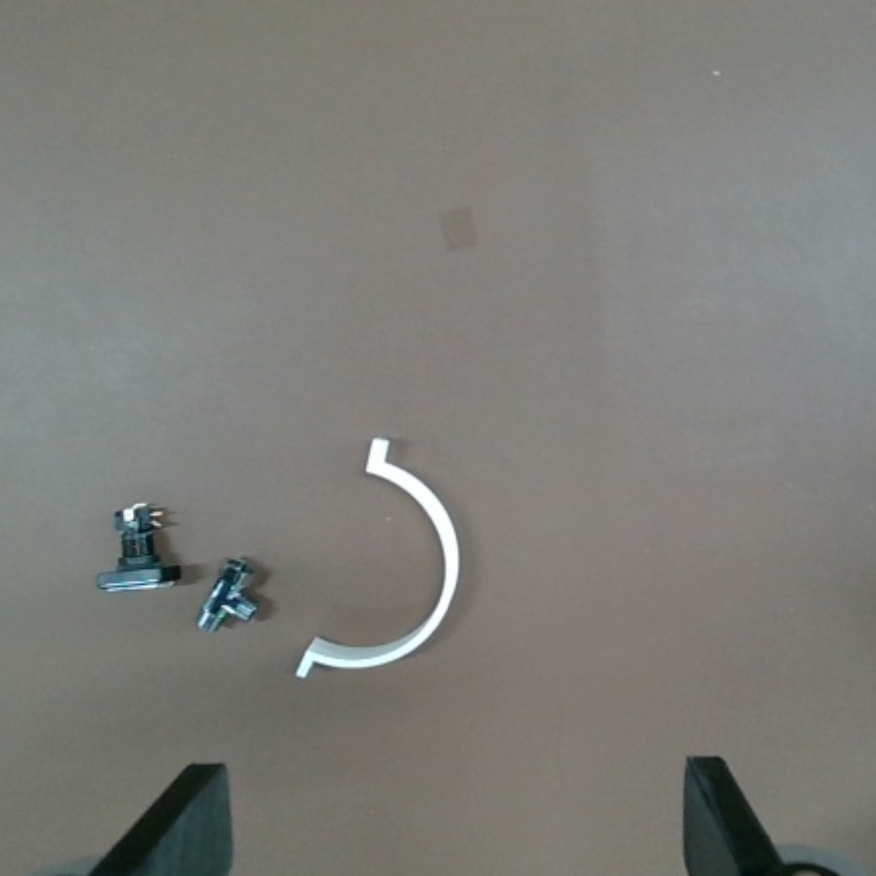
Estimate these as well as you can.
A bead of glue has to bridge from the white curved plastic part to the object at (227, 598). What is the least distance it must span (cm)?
4.8

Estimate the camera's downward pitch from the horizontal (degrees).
82

